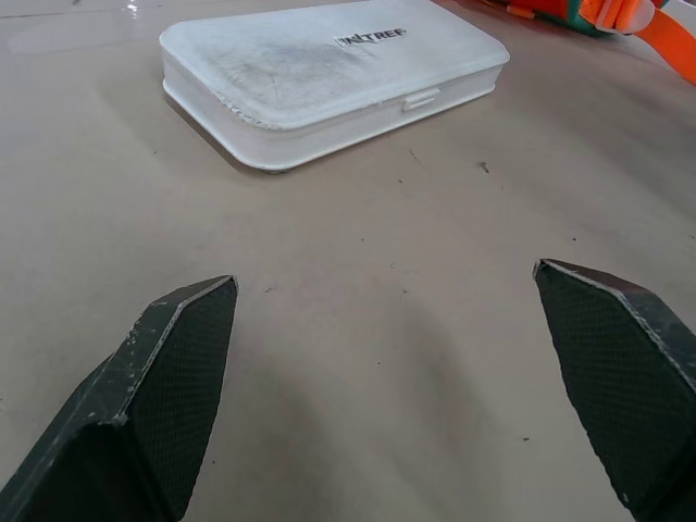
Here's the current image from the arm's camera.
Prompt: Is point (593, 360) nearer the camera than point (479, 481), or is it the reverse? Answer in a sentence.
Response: Weighing point (593, 360) against point (479, 481) for camera distance, the nearer is point (593, 360).

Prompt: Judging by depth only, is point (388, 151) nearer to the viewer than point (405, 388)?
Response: no

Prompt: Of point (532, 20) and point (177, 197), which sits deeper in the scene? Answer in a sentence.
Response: For point (532, 20) versus point (177, 197), the deeper object is point (532, 20).

